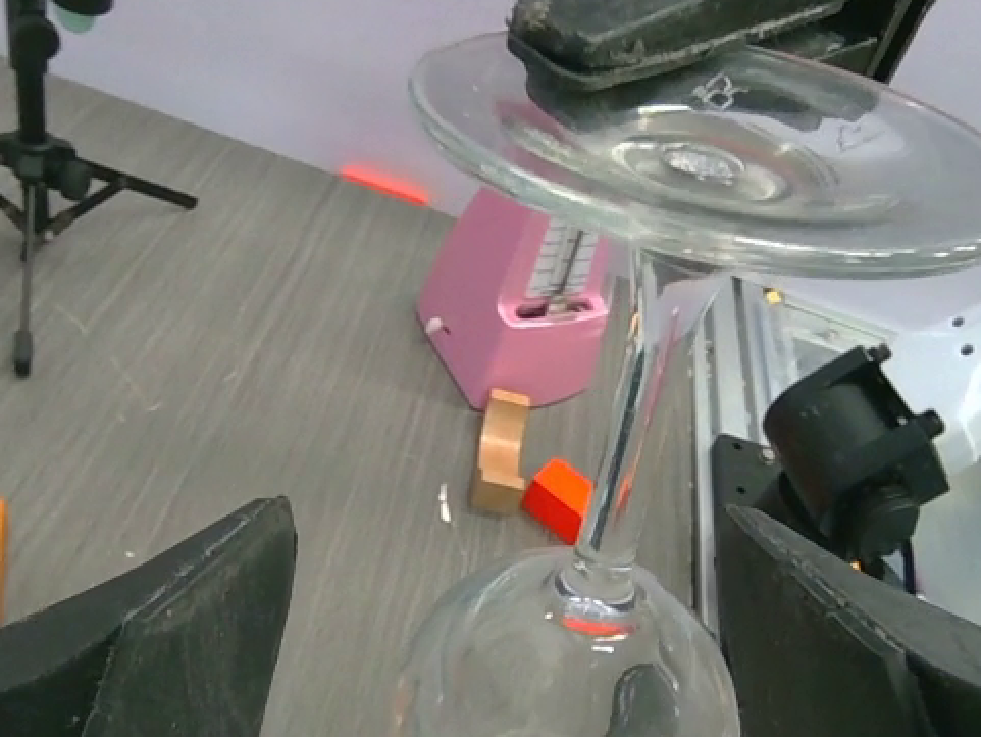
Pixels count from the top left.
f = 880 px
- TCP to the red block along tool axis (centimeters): 20
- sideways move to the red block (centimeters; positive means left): -3
